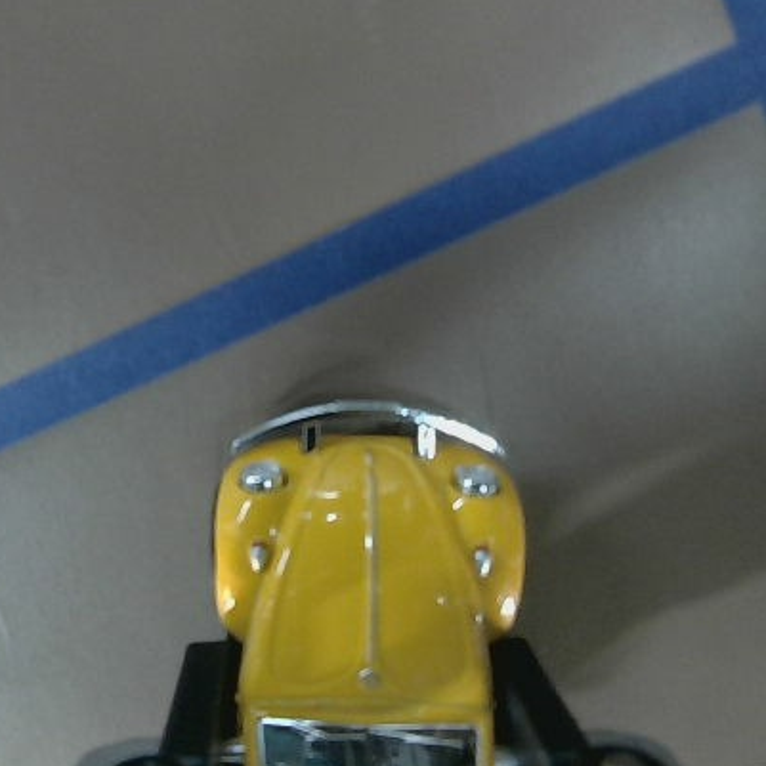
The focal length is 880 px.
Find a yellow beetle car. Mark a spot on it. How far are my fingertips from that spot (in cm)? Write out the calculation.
Where the fingertips would meet: pixel (354, 696), depth: about 16.0 cm
Yellow beetle car: pixel (367, 524), depth: about 14.1 cm
Forward = object depth - fingertip depth = 14.1 - 16.0 = -1.9 cm
Right of the fingertips: about 0.1 cm
Down from the fingertips: about -3.5 cm
Straight-line distance = sqrt(forward^2 + right^2 + down^2) = sqrt((-1.9)^2 + 0.1^2 + (-3.5)^2) = 4.0 cm
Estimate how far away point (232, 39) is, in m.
0.150
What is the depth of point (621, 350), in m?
0.160
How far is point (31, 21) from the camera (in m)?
0.151
